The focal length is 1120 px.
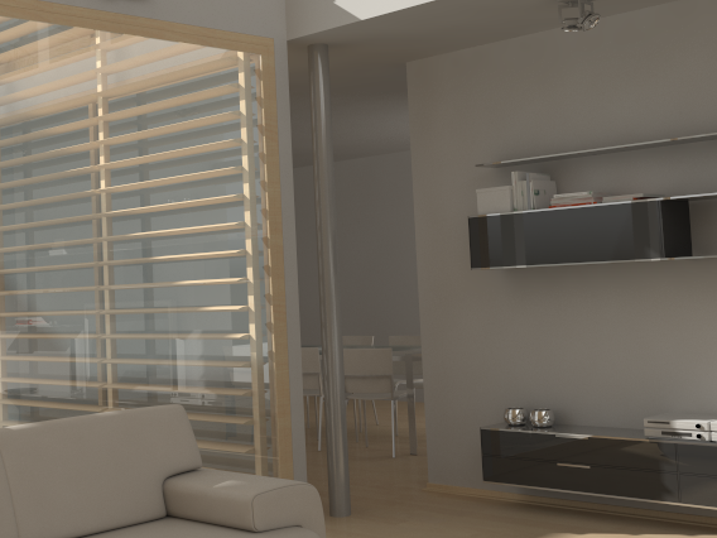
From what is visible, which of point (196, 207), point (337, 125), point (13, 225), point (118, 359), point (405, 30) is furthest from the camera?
point (337, 125)

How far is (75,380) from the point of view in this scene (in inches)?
205

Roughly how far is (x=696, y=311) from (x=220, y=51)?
283cm

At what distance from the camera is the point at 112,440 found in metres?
4.34

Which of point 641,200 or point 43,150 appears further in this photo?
point 641,200

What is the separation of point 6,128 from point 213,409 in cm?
180

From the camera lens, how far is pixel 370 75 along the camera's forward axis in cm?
751

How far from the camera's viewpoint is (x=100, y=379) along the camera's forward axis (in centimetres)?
530

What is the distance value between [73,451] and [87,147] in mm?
1689

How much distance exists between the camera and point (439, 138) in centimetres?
696

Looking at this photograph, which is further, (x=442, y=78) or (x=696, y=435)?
(x=442, y=78)

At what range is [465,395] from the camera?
6889 millimetres

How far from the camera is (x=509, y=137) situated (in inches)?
260

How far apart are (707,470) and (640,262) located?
1149 mm

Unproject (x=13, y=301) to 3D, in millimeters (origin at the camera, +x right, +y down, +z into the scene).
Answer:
(-1551, 145, 4981)

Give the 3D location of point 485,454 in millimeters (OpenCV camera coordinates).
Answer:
(712, 1039, 6425)

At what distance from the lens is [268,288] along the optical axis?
6.12 meters

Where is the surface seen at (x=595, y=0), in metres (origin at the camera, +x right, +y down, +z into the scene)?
(1.22, -1.38, 5.76)

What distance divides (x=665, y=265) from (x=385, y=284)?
21.5ft

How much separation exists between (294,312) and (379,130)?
4.41 m

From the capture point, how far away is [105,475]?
4254 millimetres

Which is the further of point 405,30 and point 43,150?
point 405,30

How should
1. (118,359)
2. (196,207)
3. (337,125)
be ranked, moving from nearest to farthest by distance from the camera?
(118,359)
(196,207)
(337,125)
